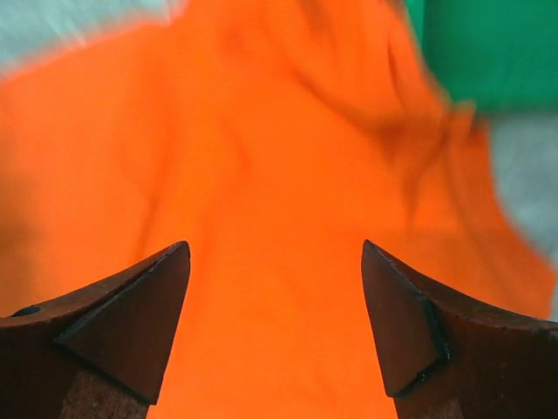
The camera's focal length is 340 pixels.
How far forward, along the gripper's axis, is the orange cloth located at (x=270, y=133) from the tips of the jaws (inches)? Roughly 6.4 in.
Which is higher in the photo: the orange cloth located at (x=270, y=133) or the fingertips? The orange cloth located at (x=270, y=133).
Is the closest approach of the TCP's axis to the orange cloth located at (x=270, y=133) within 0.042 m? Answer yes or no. no
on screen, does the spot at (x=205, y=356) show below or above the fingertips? Below.
